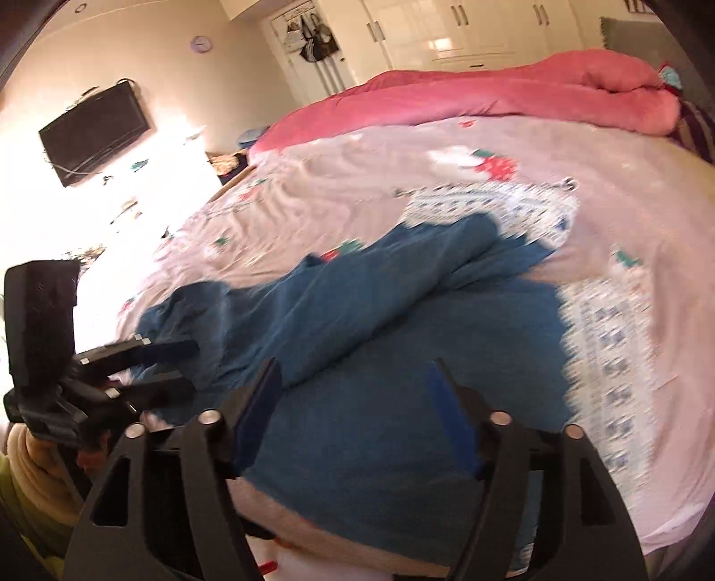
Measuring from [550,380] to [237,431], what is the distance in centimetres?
16.2

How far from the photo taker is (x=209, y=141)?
1.876m

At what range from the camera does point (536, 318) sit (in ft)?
0.497

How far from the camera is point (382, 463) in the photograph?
0.135 m

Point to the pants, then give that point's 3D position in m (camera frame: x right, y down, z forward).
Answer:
[402, 322], at (0.035, 0.020, 0.197)

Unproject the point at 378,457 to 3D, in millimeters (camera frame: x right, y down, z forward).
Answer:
(13, 94, 138)

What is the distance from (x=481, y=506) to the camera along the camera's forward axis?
41 mm

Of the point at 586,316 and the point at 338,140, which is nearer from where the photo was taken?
the point at 586,316

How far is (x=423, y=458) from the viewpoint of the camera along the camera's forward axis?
131 millimetres

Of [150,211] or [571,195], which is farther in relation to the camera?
[150,211]

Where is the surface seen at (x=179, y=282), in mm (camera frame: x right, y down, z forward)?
(-324, -22, 432)

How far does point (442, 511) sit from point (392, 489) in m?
0.033

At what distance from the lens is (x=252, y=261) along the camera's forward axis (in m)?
0.386

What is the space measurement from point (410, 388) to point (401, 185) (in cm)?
31.6

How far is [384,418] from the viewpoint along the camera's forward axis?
0.508ft

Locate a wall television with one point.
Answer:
[94,134]

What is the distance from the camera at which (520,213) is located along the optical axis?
23.3 centimetres

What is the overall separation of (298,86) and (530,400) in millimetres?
3864

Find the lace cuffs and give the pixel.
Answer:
(617, 349)
